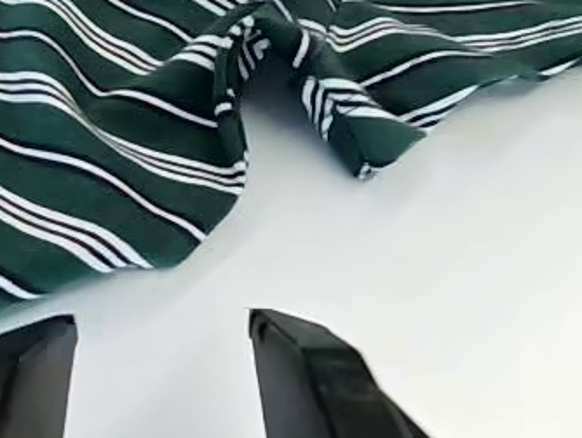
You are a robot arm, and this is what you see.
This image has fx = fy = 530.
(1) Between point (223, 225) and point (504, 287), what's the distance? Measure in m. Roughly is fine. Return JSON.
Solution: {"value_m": 0.08}
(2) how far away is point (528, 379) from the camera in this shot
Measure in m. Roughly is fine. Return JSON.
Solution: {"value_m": 0.16}
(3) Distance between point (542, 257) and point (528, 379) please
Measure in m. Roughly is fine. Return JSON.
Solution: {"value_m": 0.04}
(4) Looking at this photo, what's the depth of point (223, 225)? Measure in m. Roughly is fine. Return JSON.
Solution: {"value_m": 0.17}
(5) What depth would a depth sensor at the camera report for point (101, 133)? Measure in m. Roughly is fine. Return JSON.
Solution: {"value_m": 0.16}
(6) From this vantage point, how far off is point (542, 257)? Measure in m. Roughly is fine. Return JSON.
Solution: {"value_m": 0.18}
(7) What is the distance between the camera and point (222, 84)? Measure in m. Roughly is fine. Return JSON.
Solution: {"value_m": 0.17}
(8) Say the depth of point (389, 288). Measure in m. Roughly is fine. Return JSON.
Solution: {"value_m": 0.16}
